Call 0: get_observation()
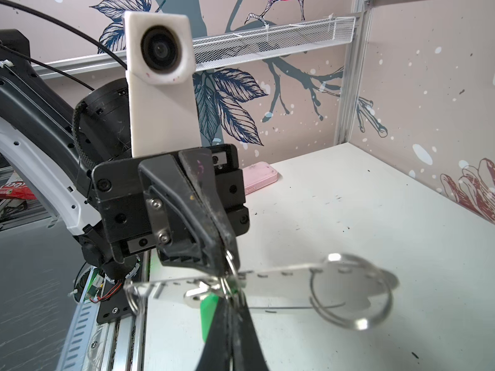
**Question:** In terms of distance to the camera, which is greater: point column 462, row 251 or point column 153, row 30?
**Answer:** Point column 462, row 251, by depth.

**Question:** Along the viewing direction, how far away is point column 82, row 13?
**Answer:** About 454mm.

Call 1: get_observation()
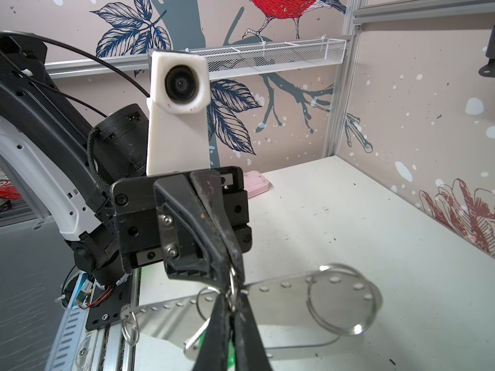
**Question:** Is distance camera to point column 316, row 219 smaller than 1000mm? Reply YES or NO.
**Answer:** YES

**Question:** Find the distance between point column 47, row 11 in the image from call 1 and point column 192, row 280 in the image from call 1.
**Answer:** Around 666mm, point to point.

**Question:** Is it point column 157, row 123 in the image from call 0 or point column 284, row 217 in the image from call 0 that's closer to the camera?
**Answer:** Looks like point column 157, row 123 in the image from call 0.

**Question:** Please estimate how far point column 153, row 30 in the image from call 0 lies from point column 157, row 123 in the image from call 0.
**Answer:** roughly 50mm

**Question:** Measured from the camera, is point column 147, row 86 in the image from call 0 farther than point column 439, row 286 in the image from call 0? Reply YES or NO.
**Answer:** NO

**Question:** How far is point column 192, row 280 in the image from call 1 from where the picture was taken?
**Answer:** I'd estimate 121mm.

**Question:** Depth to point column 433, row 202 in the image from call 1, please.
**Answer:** 592mm.

